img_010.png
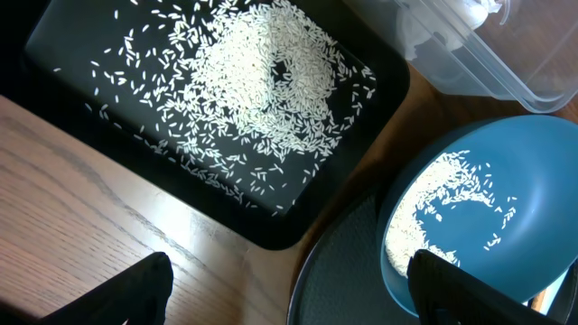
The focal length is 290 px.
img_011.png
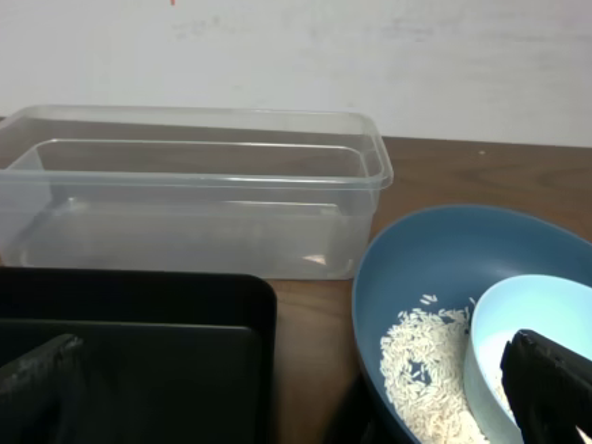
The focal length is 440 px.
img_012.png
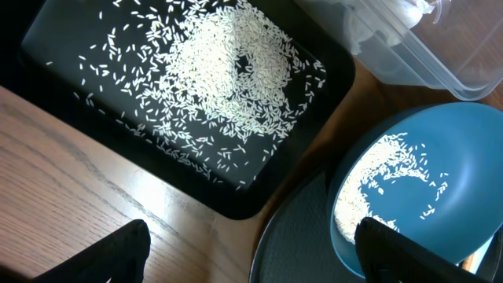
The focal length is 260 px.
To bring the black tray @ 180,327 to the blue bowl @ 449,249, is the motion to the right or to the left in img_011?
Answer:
right
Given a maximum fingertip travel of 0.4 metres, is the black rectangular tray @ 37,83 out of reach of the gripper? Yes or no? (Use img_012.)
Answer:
No.
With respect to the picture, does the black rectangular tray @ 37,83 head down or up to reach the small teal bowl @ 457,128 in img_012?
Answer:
down
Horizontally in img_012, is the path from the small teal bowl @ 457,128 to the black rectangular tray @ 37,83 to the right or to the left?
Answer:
left
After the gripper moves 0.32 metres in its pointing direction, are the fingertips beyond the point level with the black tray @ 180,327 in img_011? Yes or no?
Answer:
Yes.
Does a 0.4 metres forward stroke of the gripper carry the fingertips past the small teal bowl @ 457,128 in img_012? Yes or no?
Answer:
Yes.
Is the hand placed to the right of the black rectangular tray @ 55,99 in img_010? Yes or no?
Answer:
Yes.
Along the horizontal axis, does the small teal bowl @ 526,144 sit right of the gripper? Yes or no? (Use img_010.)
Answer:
Yes.
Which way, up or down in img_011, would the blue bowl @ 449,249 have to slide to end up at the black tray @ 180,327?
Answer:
down
